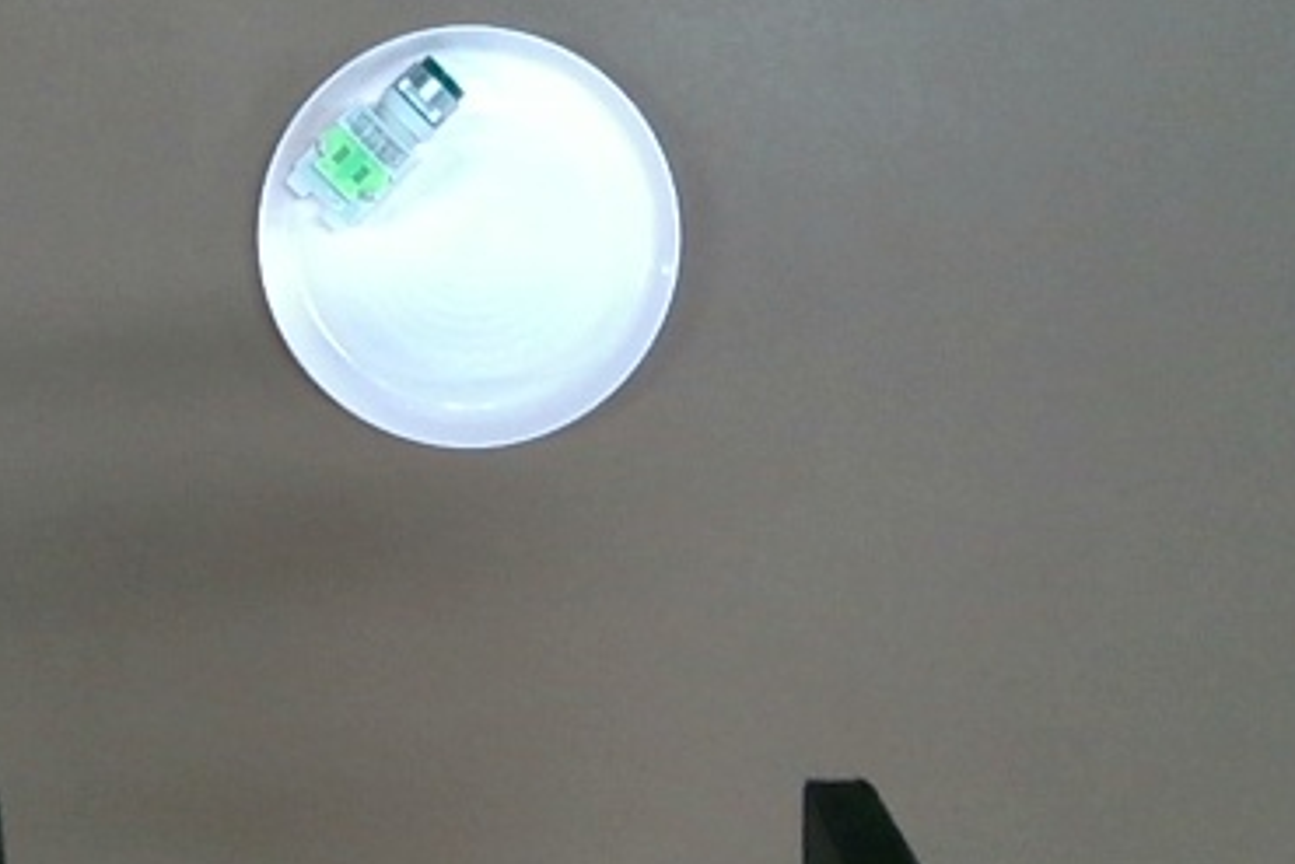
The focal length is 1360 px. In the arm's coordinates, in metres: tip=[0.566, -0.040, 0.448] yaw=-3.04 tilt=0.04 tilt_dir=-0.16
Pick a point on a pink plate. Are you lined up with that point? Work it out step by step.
Pink plate: at (537, 295)
Spot straight below the gripper: (499, 344)
Offset right in the image ≈ 0.017 m
Offset up in the image ≈ 0.021 m
Image right, in the arm's axes = (cos(yaw), sin(yaw)) = (cos(-3.04), sin(-3.04)) = (-0.995, -0.101)
Image up, in the arm's axes = (-sin(yaw), cos(yaw)) = (0.101, -0.995)
Move = offset right × image right + offset up × image up = 0.017 × (-0.995, -0.101) + 0.021 × (0.101, -0.995) = (-0.015, -0.023) m
Target = tip + move = (0.566, -0.040) + (-0.015, -0.023) = (0.551, -0.063) m
Length of the move = √((-0.015)² + (-0.023)²) = 0.027 m
Lined up (within 0.02 m)? 0.027 ≥ 0.02, so no
